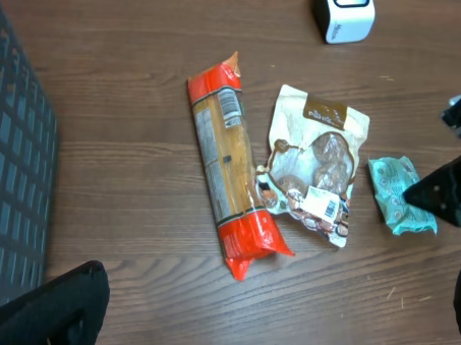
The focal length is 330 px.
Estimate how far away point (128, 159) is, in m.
0.449
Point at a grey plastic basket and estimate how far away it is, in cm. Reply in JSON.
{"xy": [2, 116], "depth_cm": 26.7}
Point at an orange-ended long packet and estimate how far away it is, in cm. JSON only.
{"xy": [248, 231], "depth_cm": 38.9}
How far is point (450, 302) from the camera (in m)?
0.090
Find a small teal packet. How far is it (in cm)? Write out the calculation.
Position in the image: (393, 173)
Endpoints: (385, 158), (414, 232)
Apparent span = sqrt((414 - 385)^2 + (232 - 158)^2) = 79 px
True span ≈ 11.3 cm
Distance from the camera = focal length * true span / apparent span = 330 * 11.3 / 79 = 47.2 cm
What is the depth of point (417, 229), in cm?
45.7
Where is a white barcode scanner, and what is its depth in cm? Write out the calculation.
Position in the image: (343, 3)
Endpoints: (313, 11), (375, 11)
Apparent span = 375 - 313 = 62 px
True span ≈ 11.0 cm
Distance from the camera = focal length * true span / apparent span = 330 * 11.0 / 62 = 58.5 cm
